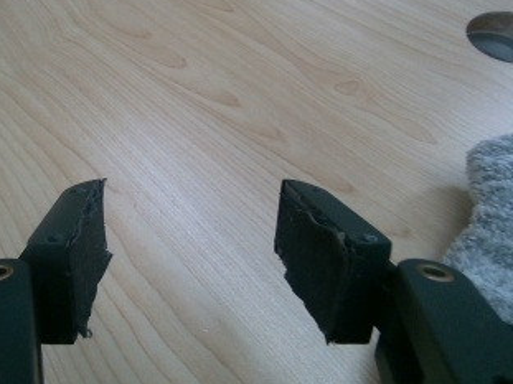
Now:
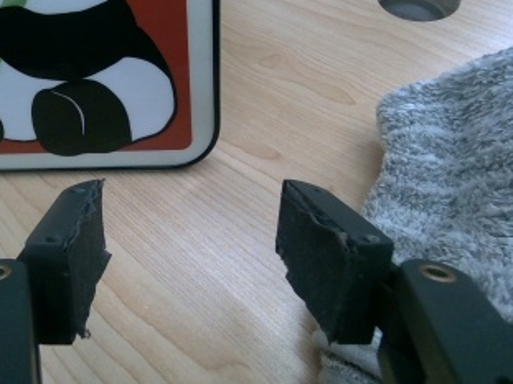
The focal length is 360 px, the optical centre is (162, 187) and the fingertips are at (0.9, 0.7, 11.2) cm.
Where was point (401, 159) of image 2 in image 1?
[499, 213]
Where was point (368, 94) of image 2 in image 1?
[452, 136]
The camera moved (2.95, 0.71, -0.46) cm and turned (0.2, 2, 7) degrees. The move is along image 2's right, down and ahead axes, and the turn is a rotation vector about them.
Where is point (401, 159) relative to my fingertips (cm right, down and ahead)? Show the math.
Same point in image 1: (499, 213)
Lens distortion: small
Corrected for the turn = (499, 213) rotated by (-0.2, -2, -7) degrees = (477, 174)
Disparity in x = 477 - 401 = 76 px
Pixels from centre = 477 - 162 = 315 px
Depth = (focal length * move right - pixels from centre * move ahead) / disparity = (360 * 2.95 - 315 * (-0.46)) / 76 = (1062 - (-144.9)) / 76 = 1206.9 / 76 = 15.9 cm
Right of the camera = (x - centre x) * depth / focal length = (401 - 162) * 15.9 / 360 = 10.6 cm
Down from the camera = (y - centre y) * depth / focal length = (159 - 187) * 15.9 / 360 = -1.2 cm
Offset = (right, down, depth) - fingertips = (10.6, -1.2, 15.9) - (0.9, 0.7, 11.2) = (9.7, -1.9, 4.7) cm
Between the fingers? no
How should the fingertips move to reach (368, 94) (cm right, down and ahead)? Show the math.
Same point in image 1: (452, 136)
Lens distortion: small
Corrected for the turn = (452, 136) rotated by (-0.2, -2, -7) degrees = (424, 105)
Disparity in x = 424 - 368 = 56 px
Pixels from centre = 424 - 162 = 262 px
Depth = (focal length * move right - pixels from centre * move ahead) / disparity = (360 * 2.95 - 262 * (-0.46)) / 56 = (1062 - (-120.52)) / 56 = 1182.52 / 56 = 21.1 cm
Right of the camera = (x - centre x) * depth / focal length = (368 - 162) * 21.1 / 360 = 12.1 cm
Down from the camera = (y - centre y) * depth / focal length = (94 - 187) * 21.1 / 360 = -5.5 cm
Offset = (right, down, depth) - fingertips = (12.1, -5.5, 21.1) - (0.9, 0.7, 11.2) = (11.2, -6.2, 9.9) cm
Between the fingers? no
